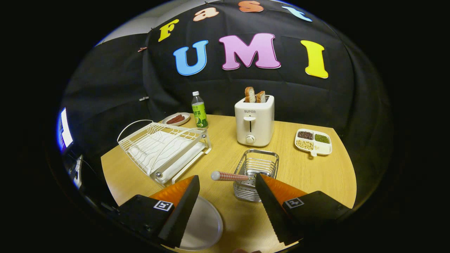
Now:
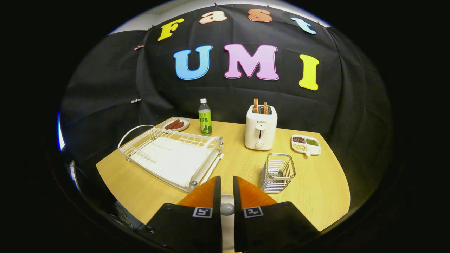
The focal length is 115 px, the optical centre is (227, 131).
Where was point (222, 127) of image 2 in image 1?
[220, 121]
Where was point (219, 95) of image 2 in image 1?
[220, 88]
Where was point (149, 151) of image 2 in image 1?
[145, 144]
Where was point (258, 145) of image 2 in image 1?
[249, 139]
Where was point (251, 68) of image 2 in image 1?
[249, 57]
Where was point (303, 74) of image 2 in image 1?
[309, 61]
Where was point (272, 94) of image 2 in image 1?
[275, 83]
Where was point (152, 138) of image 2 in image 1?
[150, 133]
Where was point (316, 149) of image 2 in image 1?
[326, 148]
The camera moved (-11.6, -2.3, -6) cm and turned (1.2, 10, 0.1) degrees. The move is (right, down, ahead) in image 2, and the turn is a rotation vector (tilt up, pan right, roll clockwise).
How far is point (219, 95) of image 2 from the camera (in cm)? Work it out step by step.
Match in image 1: (220, 88)
Lens distortion: too large to triangulate
Estimated depth ~ 73.6 cm
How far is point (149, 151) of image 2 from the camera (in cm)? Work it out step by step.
Match in image 1: (145, 144)
Lens distortion: too large to triangulate
Estimated depth ~ 45.4 cm
